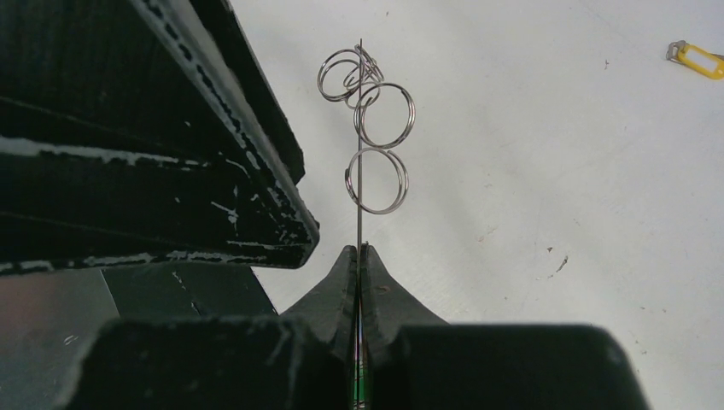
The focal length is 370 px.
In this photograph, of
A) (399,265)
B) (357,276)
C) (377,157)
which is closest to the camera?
(357,276)

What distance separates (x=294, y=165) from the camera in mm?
113

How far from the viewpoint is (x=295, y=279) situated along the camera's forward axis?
340 millimetres

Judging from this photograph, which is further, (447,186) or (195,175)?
(447,186)

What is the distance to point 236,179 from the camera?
0.230 ft

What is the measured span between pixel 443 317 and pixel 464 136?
0.175m

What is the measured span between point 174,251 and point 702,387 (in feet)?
1.288

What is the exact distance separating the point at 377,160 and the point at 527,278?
174 mm

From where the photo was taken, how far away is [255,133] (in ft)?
0.216

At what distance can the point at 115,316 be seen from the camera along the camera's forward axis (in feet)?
1.135

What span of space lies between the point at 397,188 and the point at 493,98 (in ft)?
0.448

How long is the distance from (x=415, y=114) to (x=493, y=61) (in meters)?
0.102

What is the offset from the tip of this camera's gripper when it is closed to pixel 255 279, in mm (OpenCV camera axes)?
(-99, 49, 194)

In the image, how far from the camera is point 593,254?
1.056ft

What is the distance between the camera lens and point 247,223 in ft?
0.255

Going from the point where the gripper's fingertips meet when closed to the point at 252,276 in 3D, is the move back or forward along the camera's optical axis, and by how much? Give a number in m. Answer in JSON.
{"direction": "forward", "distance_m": 0.195}

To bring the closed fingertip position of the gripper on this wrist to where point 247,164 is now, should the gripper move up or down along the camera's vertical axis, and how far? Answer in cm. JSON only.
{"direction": "up", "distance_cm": 2.6}

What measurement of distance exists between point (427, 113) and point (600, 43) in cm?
19.7

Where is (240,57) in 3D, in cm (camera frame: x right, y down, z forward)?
(-3.1, -3.8, 9.2)

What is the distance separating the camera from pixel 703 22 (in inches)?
14.82

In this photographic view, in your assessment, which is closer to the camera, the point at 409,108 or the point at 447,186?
the point at 447,186

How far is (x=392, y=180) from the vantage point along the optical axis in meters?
0.358

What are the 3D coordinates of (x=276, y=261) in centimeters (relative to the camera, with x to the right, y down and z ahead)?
(-2.1, 1.3, 8.9)

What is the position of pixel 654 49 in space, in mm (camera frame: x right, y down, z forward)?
(299, -163, 373)

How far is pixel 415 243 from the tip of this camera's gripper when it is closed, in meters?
0.196

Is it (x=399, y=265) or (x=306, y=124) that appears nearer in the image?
(x=399, y=265)

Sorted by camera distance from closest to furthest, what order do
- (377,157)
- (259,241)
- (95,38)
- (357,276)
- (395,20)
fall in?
(95,38)
(259,241)
(357,276)
(377,157)
(395,20)
